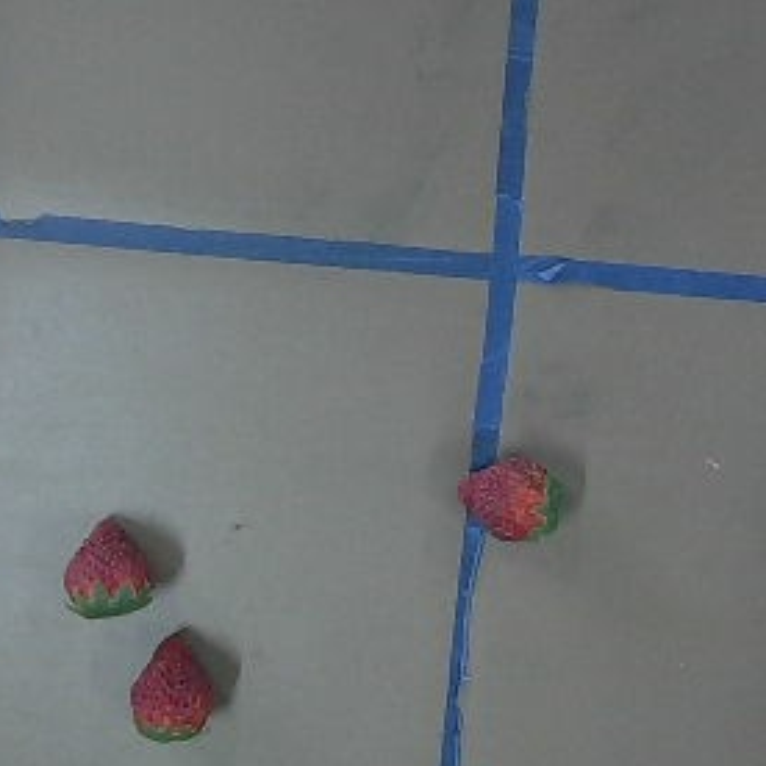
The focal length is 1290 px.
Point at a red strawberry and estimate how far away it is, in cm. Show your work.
Position in the image: (170, 695)
Opposite edges: (138, 729), (201, 667)
Apparent size = √((201 − 138)² + (729 − 667)²) = 88 px
True size ≈ 3.2 cm
Distance = focal length × true size ÷ apparent size = 1290 × 3.2 ÷ 88 = 46.9 cm
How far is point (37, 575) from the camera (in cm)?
50.6
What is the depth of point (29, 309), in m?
0.489
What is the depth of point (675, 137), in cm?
47.8
